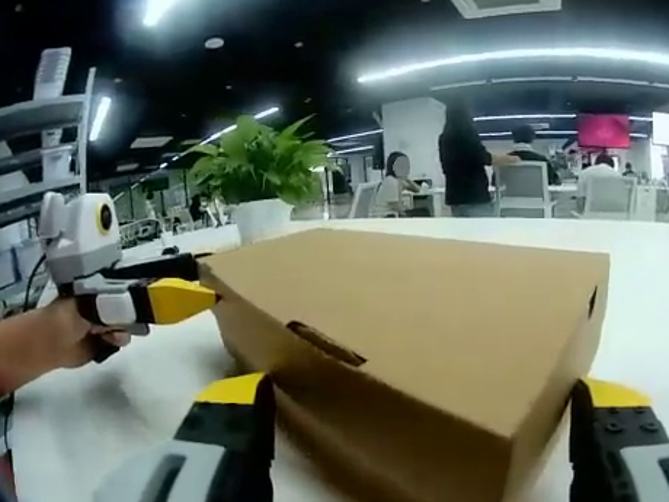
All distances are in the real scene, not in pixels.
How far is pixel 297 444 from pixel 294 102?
5163 millimetres

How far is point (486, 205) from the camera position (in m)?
2.105

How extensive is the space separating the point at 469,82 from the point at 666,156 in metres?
3.141

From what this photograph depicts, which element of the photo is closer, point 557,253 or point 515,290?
point 515,290

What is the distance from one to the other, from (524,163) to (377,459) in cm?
243.9

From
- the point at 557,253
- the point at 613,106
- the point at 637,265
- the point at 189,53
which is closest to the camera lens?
the point at 557,253

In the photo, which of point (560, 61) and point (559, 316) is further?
point (560, 61)

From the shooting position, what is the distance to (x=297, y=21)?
2381mm

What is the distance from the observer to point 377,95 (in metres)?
4.488

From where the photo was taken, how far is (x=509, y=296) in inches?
3.92

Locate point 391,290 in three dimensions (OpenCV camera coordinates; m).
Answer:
(0.024, 0.016, 0.125)

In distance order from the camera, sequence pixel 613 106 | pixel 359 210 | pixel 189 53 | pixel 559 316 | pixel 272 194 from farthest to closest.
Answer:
1. pixel 613 106
2. pixel 189 53
3. pixel 359 210
4. pixel 272 194
5. pixel 559 316

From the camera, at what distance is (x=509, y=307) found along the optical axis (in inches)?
3.60

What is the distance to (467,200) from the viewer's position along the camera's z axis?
6.967 feet

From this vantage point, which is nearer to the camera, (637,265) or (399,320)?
(399,320)

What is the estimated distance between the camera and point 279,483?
132 mm

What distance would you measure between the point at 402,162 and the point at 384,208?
561 millimetres

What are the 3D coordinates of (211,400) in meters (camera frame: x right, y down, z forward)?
(-0.046, 0.051, 0.092)

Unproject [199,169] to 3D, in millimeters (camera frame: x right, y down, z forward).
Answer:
(-364, -205, 733)

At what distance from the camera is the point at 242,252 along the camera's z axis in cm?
24.4

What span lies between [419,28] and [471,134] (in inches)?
61.20

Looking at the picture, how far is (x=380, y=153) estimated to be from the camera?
479.3cm

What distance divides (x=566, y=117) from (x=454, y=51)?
2493 mm
